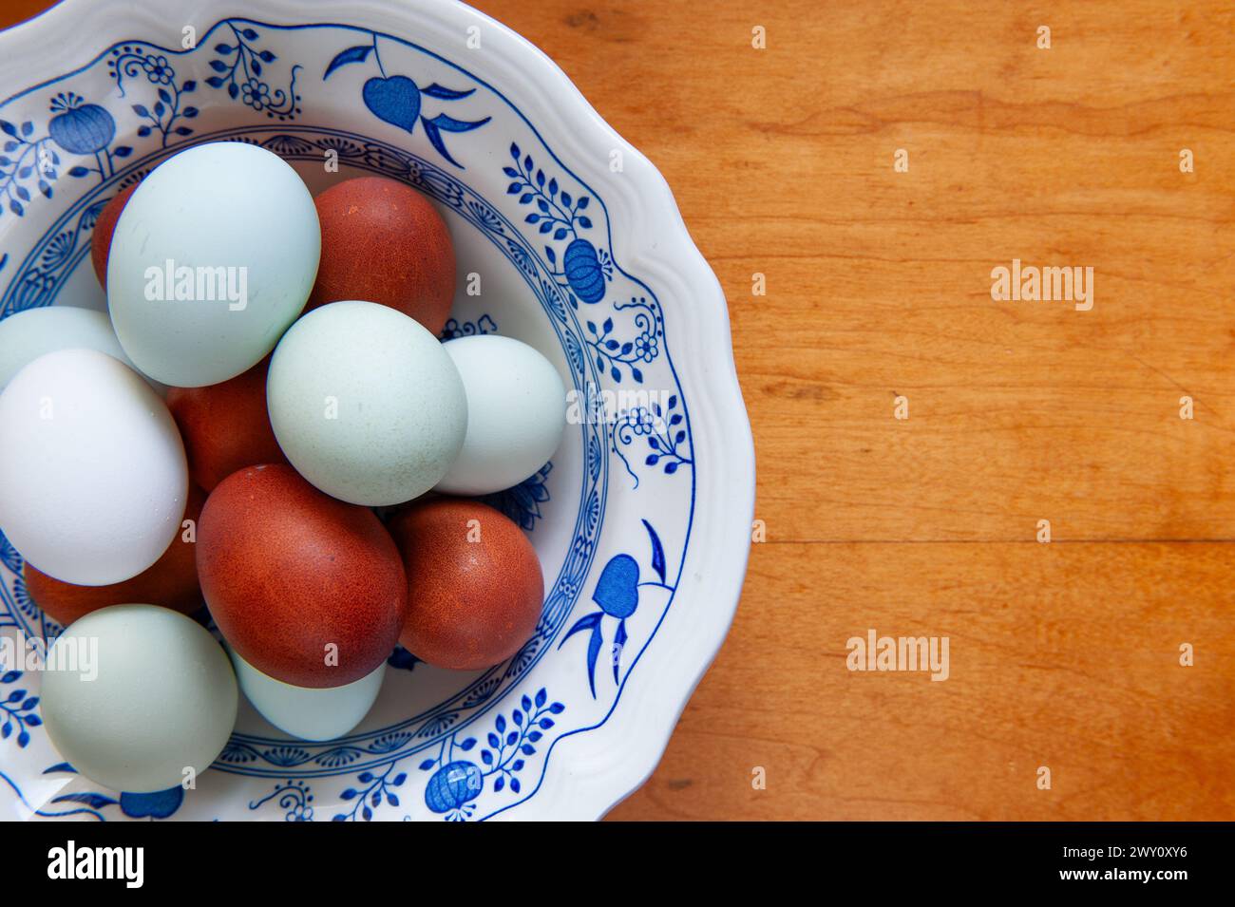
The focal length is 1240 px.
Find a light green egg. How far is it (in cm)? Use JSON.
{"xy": [367, 403], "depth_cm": 27.0}
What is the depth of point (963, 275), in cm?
36.5
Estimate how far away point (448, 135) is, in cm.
30.4
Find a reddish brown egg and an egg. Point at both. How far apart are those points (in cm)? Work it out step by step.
Reddish brown egg: at (299, 577), depth ~ 27.7 cm
Egg: at (211, 263), depth ~ 27.2 cm
Offset across the image ~ 7.2 cm
Depth offset = 27.7 - 27.2 = 0.5 cm
Straight-line distance = sqrt(offset across the image**2 + depth offset**2) = sqrt(7.2**2 + 0.5**2) = 7.2 cm
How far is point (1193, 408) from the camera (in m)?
0.373
